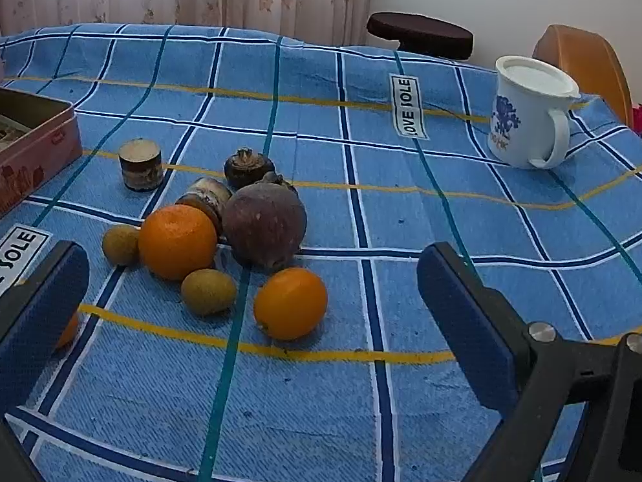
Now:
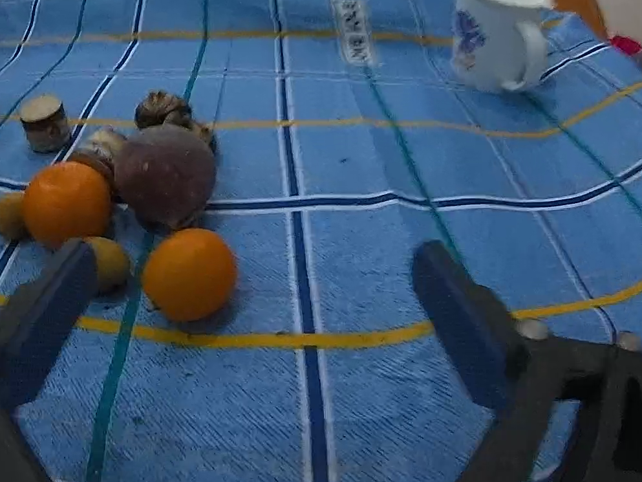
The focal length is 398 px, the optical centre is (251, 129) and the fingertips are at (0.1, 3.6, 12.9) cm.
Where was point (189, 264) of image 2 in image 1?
[294, 296]
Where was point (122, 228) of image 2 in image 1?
[221, 263]
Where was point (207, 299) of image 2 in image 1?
[305, 324]
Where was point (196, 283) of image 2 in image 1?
[299, 311]
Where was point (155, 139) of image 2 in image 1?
[264, 195]
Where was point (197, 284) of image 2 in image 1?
[300, 312]
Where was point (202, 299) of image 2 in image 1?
[301, 324]
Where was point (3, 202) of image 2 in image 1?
[116, 233]
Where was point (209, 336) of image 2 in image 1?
[301, 352]
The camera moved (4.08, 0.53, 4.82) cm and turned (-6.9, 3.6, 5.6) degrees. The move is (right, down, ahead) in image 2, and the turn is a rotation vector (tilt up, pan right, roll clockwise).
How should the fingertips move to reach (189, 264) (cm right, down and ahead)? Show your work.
In image 1: (294, 296)
Lens distortion: too large to triangulate
Estimated depth ≈ 14.3 cm
Right of the camera ≈ -2.4 cm
Down from the camera ≈ 5.1 cm
From the fingertips = (right, down, depth) - fingertips = (-2.4, 5.1, 14.3) - (0.1, 3.6, 12.9) = (-2.5, 1.5, 1.4) cm
Between the fingers? maybe
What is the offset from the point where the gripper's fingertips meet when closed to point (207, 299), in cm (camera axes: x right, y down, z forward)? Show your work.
In image 1: (305, 324)
Lens distortion: too large to triangulate
Estimated depth ≈ 14.1 cm
Right of the camera ≈ -1.7 cm
Down from the camera ≈ 6.5 cm
From the fingertips = (right, down, depth) - fingertips = (-1.7, 6.5, 14.1) - (0.1, 3.6, 12.9) = (-1.8, 2.9, 1.2) cm
Between the fingers? no
